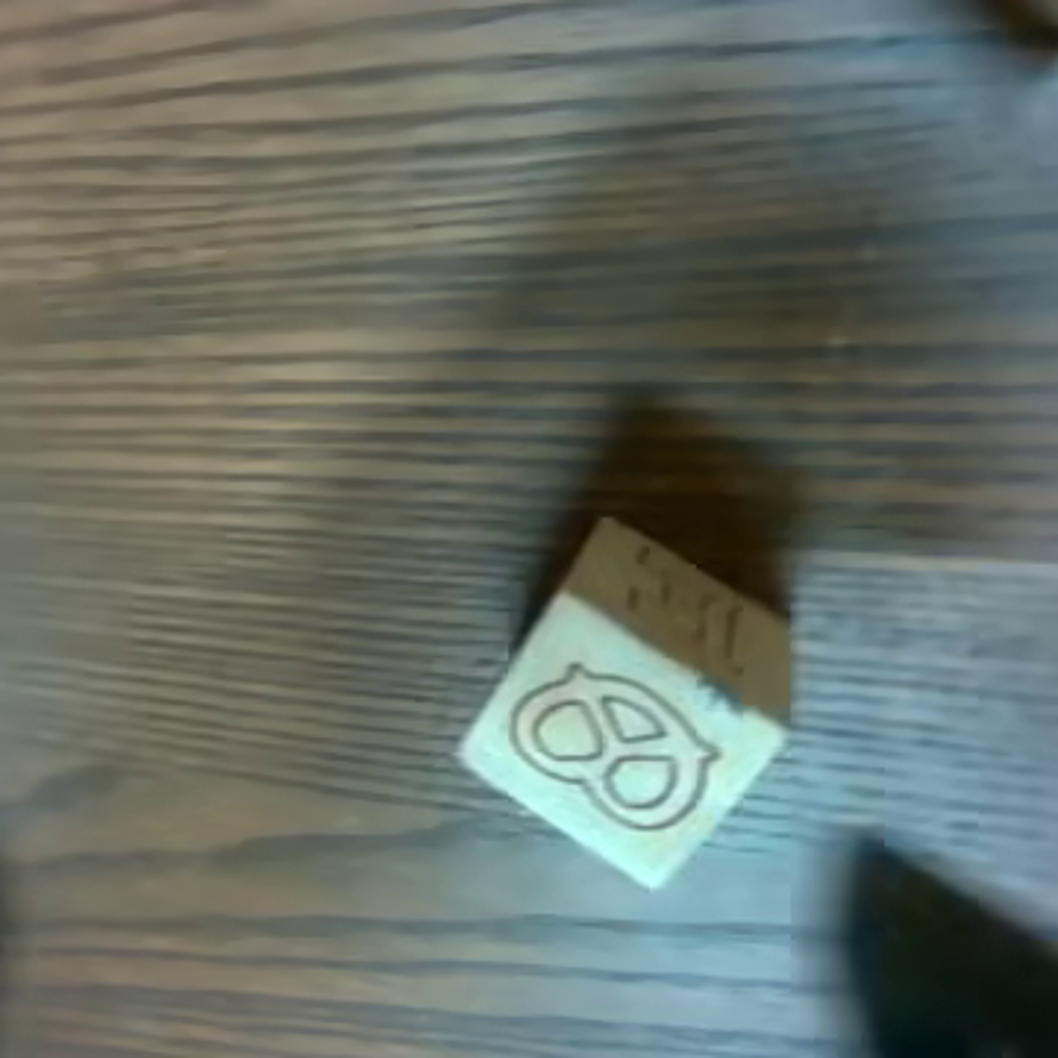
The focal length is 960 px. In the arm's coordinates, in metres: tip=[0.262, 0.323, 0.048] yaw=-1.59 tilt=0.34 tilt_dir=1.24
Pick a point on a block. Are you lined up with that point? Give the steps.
Block: pixel (627, 736)
Going straight down, the gripper lands at: (473, 741)
Error right in the image ~ 0.018 m
Error up in the image ~ 0.004 m
Image right, in the arm's axes = (cos(yaw), sin(yaw)) = (cos(-1.59), sin(-1.59)) = (-0.019, -1.000)
Image up, in the arm's axes = (-sin(yaw), cos(yaw)) = (1.000, -0.019)
Move = error right * image right + error up * image up = 0.018 * (-0.019, -1.000) + 0.004 * (1.000, -0.019) = (0.004, -0.018) m
Goal = tip + move = (0.262, 0.323) + (0.004, -0.018) = (0.266, 0.305) m
Length of the move = sqrt(0.004**2 + (-0.018)**2) = 0.018 m
Lined up (within 0.02 m)? 0.018 < 0.02, so yes
